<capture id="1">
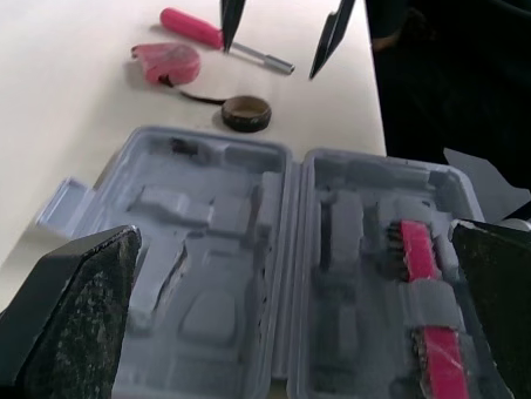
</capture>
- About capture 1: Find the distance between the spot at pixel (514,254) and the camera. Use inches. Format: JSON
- {"result_in": 3}
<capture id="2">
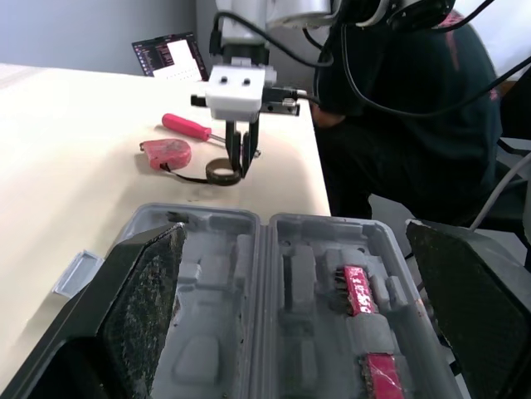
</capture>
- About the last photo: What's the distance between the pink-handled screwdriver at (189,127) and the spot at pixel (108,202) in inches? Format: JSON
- {"result_in": 8}
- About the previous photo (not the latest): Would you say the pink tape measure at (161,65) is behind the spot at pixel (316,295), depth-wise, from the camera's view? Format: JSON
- {"result": true}
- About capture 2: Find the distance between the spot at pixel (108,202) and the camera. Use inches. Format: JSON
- {"result_in": 13}
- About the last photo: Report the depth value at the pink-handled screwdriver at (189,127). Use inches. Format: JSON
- {"result_in": 19}
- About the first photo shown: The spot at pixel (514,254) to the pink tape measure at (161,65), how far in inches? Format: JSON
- {"result_in": 15}
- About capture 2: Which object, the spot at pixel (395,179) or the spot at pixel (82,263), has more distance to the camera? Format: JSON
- {"result": "spot at pixel (395,179)"}
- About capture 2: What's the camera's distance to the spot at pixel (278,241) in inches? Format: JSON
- {"result_in": 12}
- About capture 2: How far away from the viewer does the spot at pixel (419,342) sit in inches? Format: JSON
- {"result_in": 9}
